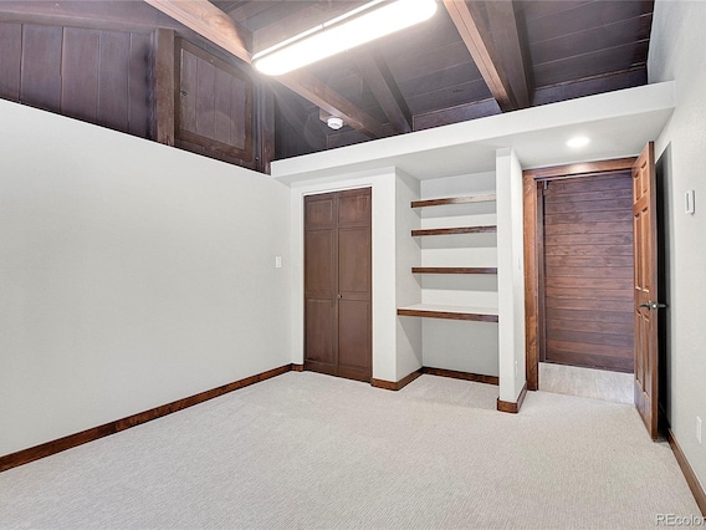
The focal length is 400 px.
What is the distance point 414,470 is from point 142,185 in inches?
109

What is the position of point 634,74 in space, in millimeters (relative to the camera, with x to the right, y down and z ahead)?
(2407, -1635, 3559)

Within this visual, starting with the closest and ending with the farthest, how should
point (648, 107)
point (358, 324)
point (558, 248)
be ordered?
point (648, 107)
point (358, 324)
point (558, 248)

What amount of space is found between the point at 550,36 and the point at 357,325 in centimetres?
308

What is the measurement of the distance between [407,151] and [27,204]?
9.01 ft

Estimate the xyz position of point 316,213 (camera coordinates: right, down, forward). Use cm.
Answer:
(-41, -57, 447)

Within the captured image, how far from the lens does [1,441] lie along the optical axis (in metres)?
2.29

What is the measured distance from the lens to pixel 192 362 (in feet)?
11.2

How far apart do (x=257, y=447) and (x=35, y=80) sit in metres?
3.02

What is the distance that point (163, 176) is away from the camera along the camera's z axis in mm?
3202

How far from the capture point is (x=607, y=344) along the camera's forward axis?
4.75 m

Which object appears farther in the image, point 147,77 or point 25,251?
point 147,77

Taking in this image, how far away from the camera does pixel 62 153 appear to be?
2580 millimetres

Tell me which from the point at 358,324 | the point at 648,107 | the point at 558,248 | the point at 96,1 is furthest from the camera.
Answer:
the point at 558,248

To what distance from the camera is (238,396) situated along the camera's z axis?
11.9ft

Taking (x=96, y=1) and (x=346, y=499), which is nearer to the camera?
(x=346, y=499)

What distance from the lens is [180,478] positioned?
7.39ft

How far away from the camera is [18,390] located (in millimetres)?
2359

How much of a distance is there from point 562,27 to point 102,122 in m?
3.72

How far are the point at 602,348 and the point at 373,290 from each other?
2.84 meters

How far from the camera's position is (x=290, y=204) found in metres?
4.57

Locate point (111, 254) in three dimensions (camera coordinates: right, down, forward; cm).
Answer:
(-174, -8, 284)

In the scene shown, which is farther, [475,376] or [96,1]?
[475,376]
